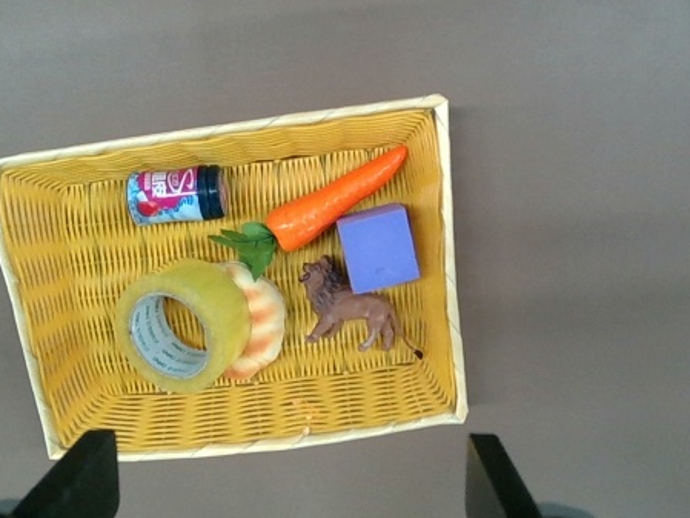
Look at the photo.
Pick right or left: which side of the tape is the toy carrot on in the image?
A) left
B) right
B) right
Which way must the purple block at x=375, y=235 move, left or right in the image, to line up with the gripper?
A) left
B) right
A) left
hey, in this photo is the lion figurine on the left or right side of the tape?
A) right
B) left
A) right
